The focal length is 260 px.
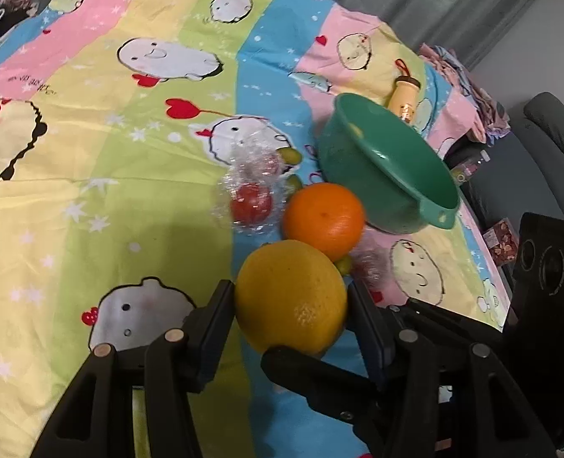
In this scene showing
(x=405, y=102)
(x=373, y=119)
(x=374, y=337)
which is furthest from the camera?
(x=405, y=102)

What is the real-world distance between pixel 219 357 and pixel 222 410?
6.3 cm

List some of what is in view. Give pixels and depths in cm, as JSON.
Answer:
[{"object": "green bowl", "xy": [391, 174], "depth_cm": 21.0}, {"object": "orange", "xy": [323, 216], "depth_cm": 18.5}, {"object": "large yellow citrus fruit", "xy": [290, 297], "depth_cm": 9.5}, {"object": "bright striped cartoon cloth", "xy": [84, 182], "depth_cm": 14.7}, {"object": "small yellow bottle", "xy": [405, 94], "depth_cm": 48.4}]

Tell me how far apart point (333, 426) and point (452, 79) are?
0.909 m

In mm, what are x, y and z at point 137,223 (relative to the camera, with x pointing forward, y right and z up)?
(158, -100, 3)

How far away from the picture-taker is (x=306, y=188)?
0.658 feet

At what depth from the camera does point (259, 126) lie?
285 millimetres

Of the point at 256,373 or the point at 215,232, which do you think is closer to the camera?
the point at 256,373

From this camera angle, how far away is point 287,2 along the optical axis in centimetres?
34.9

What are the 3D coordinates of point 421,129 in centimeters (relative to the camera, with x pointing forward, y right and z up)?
(63.6, 40.9, 29.2)

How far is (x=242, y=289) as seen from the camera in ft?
0.348

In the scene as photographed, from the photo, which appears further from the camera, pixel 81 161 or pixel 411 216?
pixel 411 216

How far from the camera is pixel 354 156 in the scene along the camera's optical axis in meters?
0.234

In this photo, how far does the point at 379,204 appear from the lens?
0.791 ft

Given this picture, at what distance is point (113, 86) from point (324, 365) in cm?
31.7

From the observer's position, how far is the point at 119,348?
110mm

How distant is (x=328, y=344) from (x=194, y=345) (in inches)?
2.14

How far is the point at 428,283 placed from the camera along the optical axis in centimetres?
27.3
